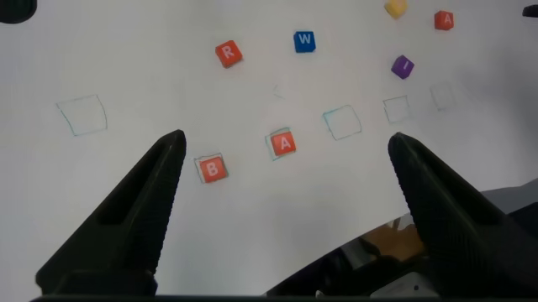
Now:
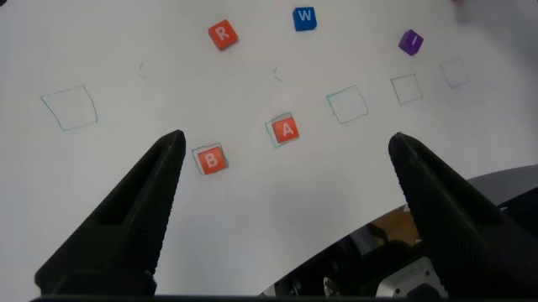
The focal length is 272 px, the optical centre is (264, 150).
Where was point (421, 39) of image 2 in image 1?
[412, 64]
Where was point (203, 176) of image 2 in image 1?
[203, 184]
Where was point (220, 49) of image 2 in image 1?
[225, 67]
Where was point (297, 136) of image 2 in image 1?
[294, 149]
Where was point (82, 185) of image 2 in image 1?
[88, 189]
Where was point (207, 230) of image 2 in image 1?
[205, 236]
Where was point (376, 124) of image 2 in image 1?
[369, 141]
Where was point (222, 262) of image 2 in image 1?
[218, 269]
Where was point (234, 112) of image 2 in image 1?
[235, 125]
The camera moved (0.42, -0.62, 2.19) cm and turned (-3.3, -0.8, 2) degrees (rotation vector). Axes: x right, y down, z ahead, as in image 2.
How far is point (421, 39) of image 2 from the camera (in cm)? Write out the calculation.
Match in image 1: (412, 64)
Lens distortion: small
Without the rotation = (412, 64) rotated by (3.3, 0.8, -2) degrees = (417, 40)
Disparity in x = 417 - 421 = -4 px, too small to triangulate
Depth by eye ~ 45.1 cm
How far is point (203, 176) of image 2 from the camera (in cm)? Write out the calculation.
Match in image 1: (203, 184)
Lens distortion: small
Without the rotation = (203, 184) rotated by (3.3, 0.8, -2) degrees = (208, 170)
Disparity in y = 170 - 176 = -6 px, too small to triangulate
Depth by eye ~ 36.8 cm
